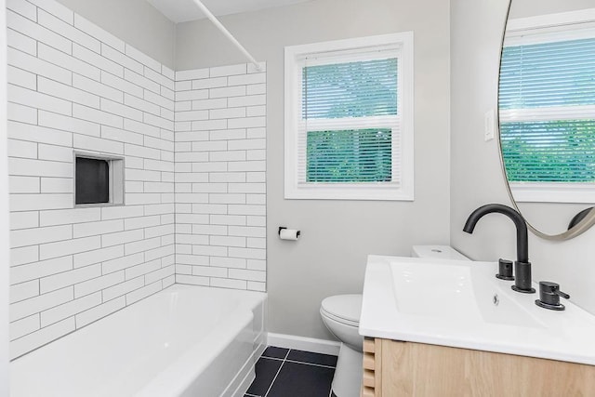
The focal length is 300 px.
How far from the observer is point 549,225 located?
932 millimetres

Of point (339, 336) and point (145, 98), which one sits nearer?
point (339, 336)

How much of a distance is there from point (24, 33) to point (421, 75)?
222cm

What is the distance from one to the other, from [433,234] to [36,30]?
252 cm

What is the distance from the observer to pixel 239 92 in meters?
2.39

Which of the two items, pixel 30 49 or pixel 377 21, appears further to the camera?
pixel 377 21

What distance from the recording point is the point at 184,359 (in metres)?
1.36

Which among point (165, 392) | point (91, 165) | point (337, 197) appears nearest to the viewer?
point (165, 392)

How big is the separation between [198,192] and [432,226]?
1.80 meters

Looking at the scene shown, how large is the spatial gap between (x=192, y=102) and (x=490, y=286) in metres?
2.38

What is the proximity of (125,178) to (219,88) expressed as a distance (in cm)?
100

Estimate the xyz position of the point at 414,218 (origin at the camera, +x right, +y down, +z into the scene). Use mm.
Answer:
(804, 141, 2098)

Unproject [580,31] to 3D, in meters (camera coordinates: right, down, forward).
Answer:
(0.71, -0.42, 0.77)

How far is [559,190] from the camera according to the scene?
2.85 feet

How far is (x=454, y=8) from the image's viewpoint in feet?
6.35

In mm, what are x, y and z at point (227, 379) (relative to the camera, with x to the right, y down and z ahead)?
(-367, 948, 1591)

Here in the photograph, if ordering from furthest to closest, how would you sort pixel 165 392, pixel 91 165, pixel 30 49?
1. pixel 91 165
2. pixel 30 49
3. pixel 165 392

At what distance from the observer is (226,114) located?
7.93 feet

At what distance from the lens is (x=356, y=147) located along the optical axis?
2.24 metres

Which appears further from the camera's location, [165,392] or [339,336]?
[339,336]

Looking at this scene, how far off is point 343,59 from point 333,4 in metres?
0.40

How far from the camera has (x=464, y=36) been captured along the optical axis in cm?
175

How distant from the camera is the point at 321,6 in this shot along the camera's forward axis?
223cm
